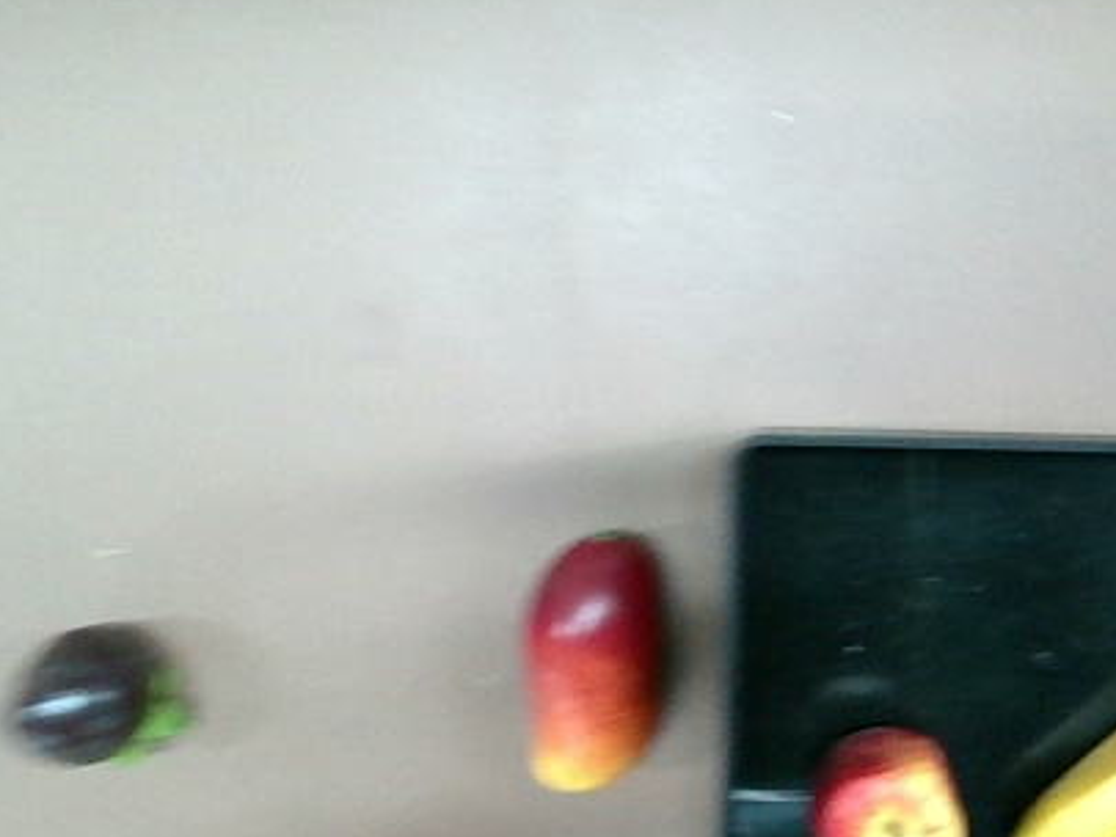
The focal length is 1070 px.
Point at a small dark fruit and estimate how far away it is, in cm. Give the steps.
Position in the image: (95, 695)
Edges: (89, 629), (103, 760)
Size in pixels = √((103 − 89)² + (760 − 629)²) = 132 px
Physical size ≈ 6.0 cm
Distance from the camera = focal length × physical size ÷ size in pixels = 1070 × 6.0 ÷ 132 = 48.6 cm
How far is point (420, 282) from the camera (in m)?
0.491
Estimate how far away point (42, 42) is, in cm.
47.3
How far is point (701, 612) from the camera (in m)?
0.518
